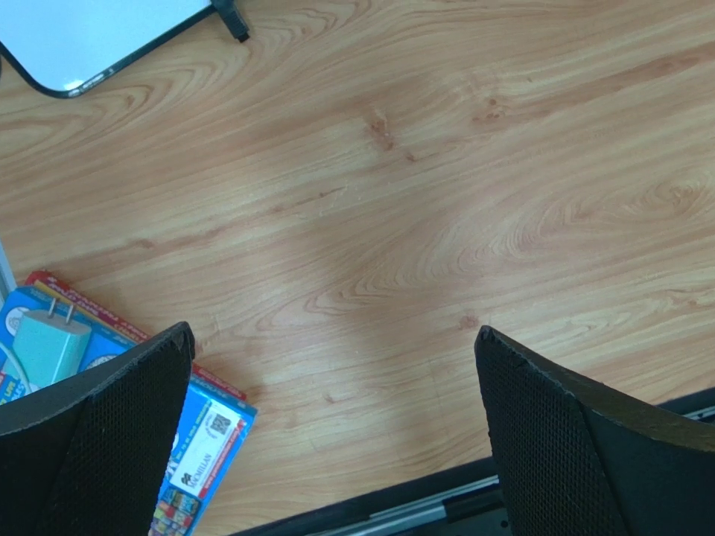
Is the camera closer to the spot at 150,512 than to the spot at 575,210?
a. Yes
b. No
a
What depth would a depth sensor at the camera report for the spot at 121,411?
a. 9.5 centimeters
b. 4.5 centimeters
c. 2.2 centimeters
a
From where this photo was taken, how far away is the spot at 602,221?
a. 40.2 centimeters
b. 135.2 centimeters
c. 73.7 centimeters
a
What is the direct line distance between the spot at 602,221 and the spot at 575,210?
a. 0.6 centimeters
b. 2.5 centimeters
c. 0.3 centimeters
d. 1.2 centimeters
b
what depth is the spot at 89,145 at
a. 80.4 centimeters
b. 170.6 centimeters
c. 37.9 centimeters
c
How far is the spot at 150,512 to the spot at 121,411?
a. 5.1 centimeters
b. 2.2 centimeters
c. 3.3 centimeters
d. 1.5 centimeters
c
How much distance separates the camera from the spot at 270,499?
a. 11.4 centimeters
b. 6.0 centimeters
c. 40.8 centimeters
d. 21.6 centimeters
c
